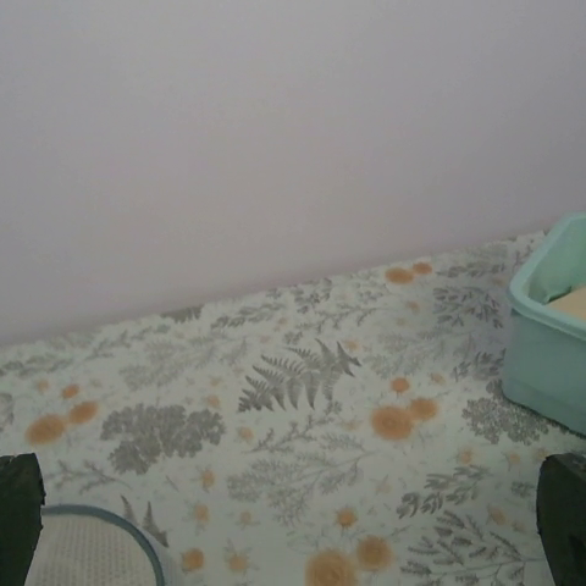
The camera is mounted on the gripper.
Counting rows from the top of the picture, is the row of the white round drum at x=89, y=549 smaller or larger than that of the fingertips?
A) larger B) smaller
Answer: A) larger
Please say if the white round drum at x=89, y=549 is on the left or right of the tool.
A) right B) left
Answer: B) left
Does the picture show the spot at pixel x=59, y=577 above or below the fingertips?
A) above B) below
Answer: B) below
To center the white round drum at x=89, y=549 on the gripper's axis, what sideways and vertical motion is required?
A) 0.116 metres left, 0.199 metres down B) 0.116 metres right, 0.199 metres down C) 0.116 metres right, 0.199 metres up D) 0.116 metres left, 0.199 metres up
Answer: A) 0.116 metres left, 0.199 metres down
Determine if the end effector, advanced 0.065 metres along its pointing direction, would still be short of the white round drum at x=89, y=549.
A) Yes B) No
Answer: A) Yes
